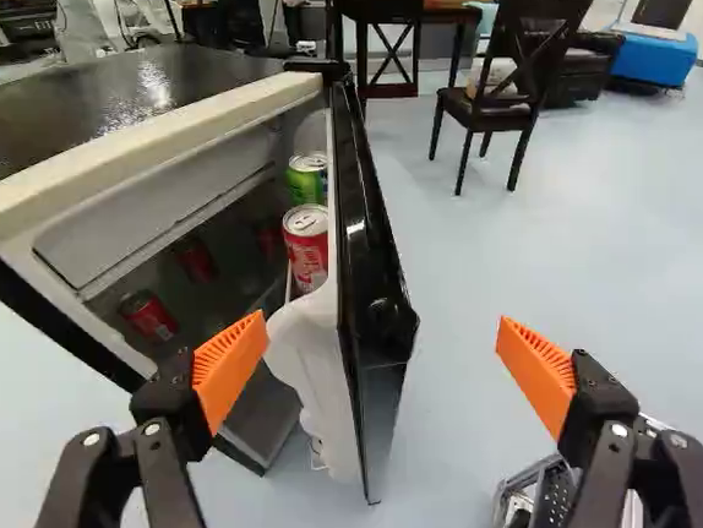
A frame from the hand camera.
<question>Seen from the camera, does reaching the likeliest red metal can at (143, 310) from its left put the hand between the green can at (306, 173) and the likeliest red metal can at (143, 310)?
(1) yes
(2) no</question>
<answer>2</answer>
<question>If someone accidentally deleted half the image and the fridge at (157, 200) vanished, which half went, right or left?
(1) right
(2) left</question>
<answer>2</answer>
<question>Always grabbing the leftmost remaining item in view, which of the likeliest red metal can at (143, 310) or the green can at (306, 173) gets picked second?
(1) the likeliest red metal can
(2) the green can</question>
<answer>2</answer>
